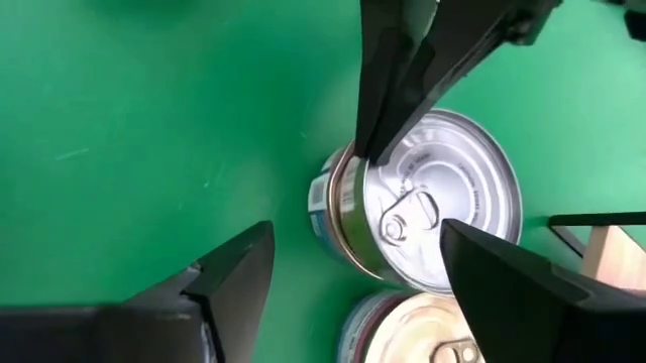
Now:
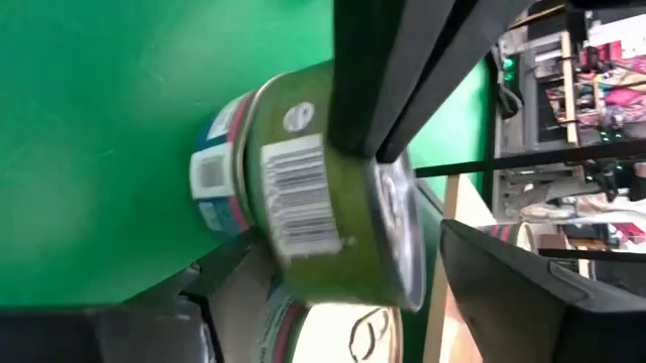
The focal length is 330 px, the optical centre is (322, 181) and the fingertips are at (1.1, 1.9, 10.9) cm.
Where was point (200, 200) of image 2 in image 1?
[311, 212]
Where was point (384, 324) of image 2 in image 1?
[472, 356]
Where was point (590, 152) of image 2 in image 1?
out of view
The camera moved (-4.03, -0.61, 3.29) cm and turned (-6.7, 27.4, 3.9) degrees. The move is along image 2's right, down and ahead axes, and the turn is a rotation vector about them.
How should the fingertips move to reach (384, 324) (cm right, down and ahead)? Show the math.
Same point in image 1: (472, 356)
Lens distortion: small
With the camera's turn undone = (472, 356) rotated by (6.7, -27.4, -3.9) degrees = (311, 292)
Shift in x = 311 - 384 = -73 px
Pixels from centre = 311 - 322 = -11 px
Depth = (focal length * move right - pixels from centre * move ahead) / shift = (330 * (-4.03) - (-11) * 3.29) / (-73) = (-1329.9 - (-36.19)) / (-73) = -1293.71 / (-73) = 17.7 cm
Right of the camera = (x - centre x) * depth / focal length = (384 - 322) * 17.7 / 330 = 3.3 cm
Down from the camera = (y - centre y) * depth / focal length = (324 - 181) * 17.7 / 330 = 7.7 cm
Offset = (right, down, depth) - fingertips = (3.3, 7.7, 17.7) - (1.1, 1.9, 10.9) = (2.2, 5.8, 6.8) cm
Would the fingertips close on that exact spot? no
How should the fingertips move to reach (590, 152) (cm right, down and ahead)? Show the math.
Same point in image 1: out of view, so can't triangulate
Estimated depth: about 22.3 cm
Right of the camera: about 18.4 cm
Down from the camera: about -1.9 cm
Offset = (right, down, depth) - fingertips = (18.4, -1.9, 22.3) - (1.1, 1.9, 10.9) = (17.3, -3.8, 11.4) cm
Would the fingertips close on that exact spot? no
